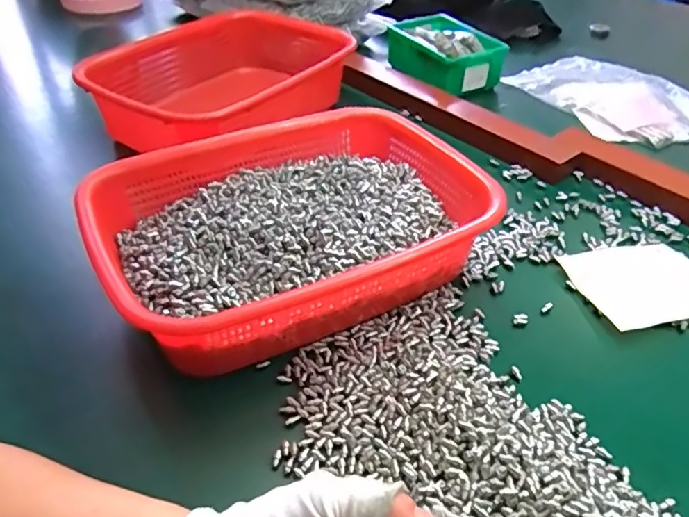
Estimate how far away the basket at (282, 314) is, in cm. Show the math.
Endpoints: (107, 297), (485, 171)
Real size ≈ 31.0 cm
Size in the image = √((485 − 107)² + (297 − 171)²) = 398 px
Focal length ≈ 540 px
Depth = focal length × real size ÷ size in the image = 540 × 31.0 ÷ 398 = 42.1 cm
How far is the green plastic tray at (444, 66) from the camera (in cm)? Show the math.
Endpoints: (387, 28), (500, 77)
Real size ≈ 16.7 cm
Size in the image = √((500 − 387)² + (77 − 28)²) = 123 px
Depth = focal length × real size ÷ size in the image = 540 × 16.7 ÷ 123 = 73.3 cm
